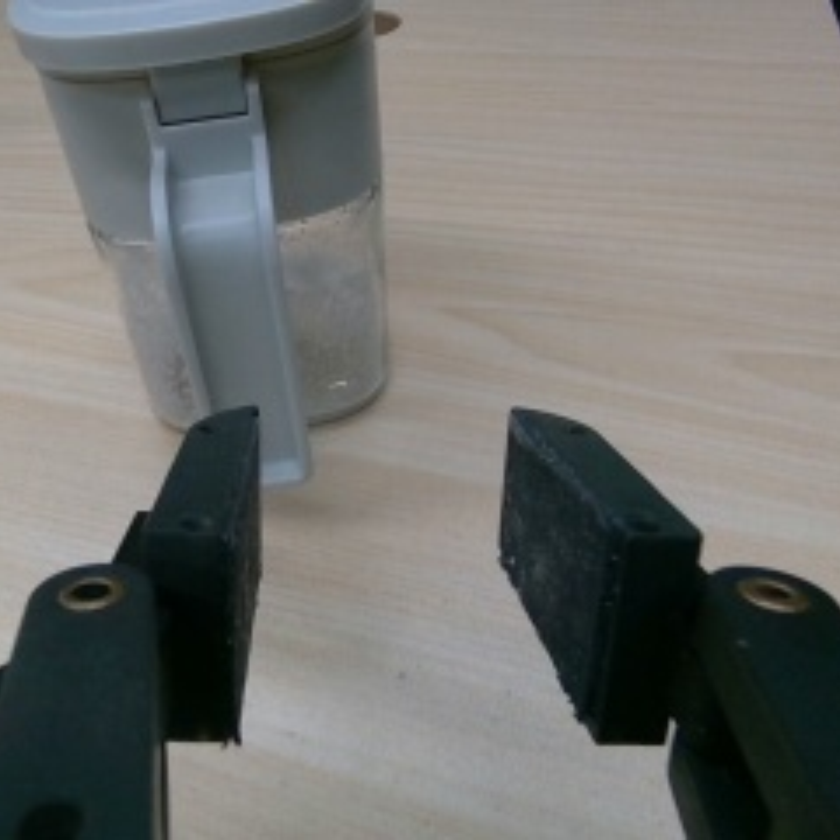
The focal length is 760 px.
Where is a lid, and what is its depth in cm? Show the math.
Pixel: (85, 36)
Endpoints: (19, 36), (313, 36)
Size in pixels = 313 - 19 = 294 px
True size ~ 5.5 cm
Depth = focal length * true size / size in pixels = 760 * 5.5 / 294 = 14.2 cm
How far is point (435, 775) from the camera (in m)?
0.15
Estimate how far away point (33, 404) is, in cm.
23.6
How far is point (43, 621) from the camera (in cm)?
6.4
